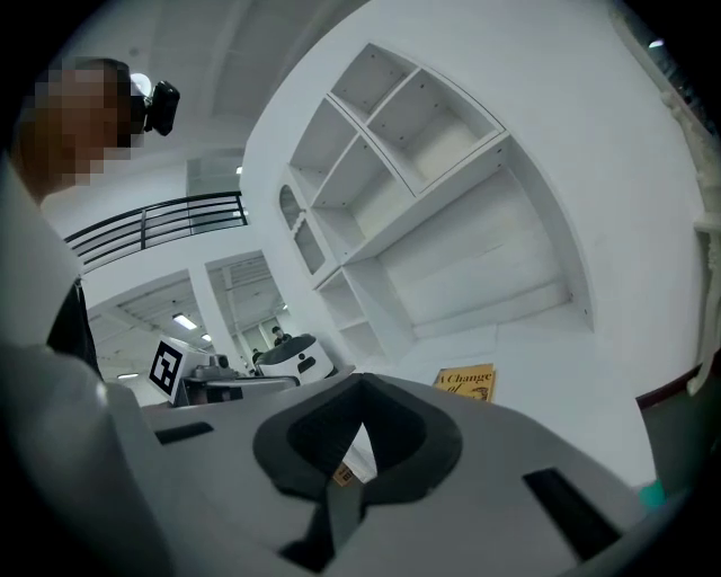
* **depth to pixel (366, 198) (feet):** 2.7
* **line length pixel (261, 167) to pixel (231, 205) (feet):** 4.4
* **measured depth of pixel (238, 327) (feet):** 14.7
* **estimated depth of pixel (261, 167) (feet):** 5.1
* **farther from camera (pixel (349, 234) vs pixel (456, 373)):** pixel (349, 234)
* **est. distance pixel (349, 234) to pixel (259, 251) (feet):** 6.6
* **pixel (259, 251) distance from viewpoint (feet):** 7.3
